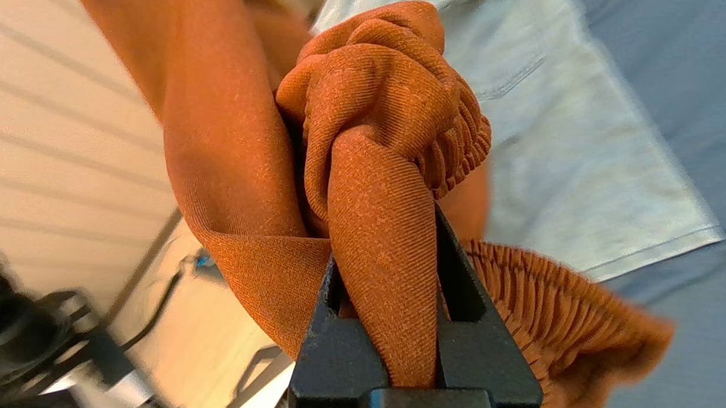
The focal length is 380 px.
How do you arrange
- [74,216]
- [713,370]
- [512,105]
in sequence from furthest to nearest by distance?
[74,216], [512,105], [713,370]

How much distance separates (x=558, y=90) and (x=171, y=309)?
1.70 meters

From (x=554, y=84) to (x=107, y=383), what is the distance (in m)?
0.67

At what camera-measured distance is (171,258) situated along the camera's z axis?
5.650 feet

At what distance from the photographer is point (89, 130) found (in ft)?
3.69

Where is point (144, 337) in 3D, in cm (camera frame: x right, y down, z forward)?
(-96.4, 58.8, 164.9)

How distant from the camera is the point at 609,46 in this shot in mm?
404

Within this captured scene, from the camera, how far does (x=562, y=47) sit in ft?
1.39

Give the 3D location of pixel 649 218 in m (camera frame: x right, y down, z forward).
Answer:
(0.273, 0.014, 0.359)

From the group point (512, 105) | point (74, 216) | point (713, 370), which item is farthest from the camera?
point (74, 216)

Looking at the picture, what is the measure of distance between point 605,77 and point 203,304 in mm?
1574

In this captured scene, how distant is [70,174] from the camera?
1.17 meters

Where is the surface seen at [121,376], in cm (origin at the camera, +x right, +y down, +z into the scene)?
(-32.5, 23.2, 50.2)

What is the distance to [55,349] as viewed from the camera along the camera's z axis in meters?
0.51

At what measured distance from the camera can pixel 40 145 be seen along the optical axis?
1077 millimetres

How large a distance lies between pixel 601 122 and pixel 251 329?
1318 millimetres

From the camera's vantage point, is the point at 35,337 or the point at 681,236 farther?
the point at 35,337

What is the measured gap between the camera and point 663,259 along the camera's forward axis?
0.35 m

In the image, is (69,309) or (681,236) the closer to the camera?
(681,236)

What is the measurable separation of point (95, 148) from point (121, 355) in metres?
0.90

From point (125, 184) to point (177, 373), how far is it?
30.27 inches

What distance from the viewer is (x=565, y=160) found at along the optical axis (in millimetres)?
406
